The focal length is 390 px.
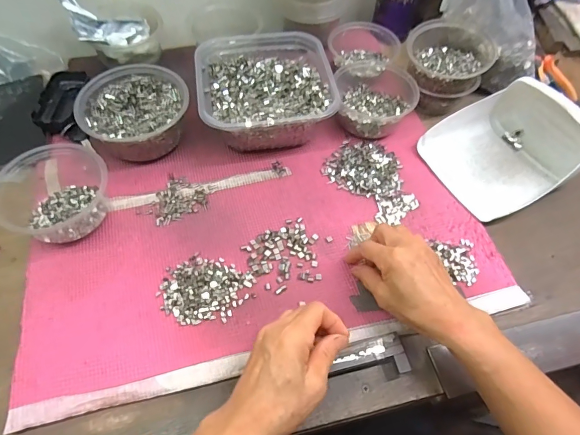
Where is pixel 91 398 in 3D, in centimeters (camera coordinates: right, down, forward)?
(-18.5, 16.8, 36.2)

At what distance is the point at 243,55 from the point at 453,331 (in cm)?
44.1

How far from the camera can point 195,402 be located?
37.6 centimetres

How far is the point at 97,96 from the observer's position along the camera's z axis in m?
0.51

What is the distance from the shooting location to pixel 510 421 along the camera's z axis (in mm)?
316

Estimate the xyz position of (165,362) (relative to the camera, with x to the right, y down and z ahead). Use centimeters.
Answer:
(-12.1, 14.1, 37.9)

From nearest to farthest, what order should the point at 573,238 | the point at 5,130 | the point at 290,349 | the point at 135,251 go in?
1. the point at 290,349
2. the point at 135,251
3. the point at 573,238
4. the point at 5,130

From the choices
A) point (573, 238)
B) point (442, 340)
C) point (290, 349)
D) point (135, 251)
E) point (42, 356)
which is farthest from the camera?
point (573, 238)

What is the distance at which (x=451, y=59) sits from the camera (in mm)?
568

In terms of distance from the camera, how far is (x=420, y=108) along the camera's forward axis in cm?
58.4

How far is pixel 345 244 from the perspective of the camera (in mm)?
455

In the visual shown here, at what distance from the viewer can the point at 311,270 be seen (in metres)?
0.43

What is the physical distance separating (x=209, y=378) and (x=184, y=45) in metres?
0.48

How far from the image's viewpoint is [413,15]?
2.132ft

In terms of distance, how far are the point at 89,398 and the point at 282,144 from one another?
350 mm

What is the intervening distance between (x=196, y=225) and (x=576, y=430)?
40.1 centimetres

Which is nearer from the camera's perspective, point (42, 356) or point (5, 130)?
point (42, 356)

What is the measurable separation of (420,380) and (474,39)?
18.27 inches

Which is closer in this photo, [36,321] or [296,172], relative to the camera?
[36,321]

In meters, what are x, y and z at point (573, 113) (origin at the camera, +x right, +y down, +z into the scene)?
(0.346, -0.127, 0.474)

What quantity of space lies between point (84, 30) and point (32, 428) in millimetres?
495

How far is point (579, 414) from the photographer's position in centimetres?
30.7

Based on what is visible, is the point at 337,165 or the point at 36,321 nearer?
the point at 36,321
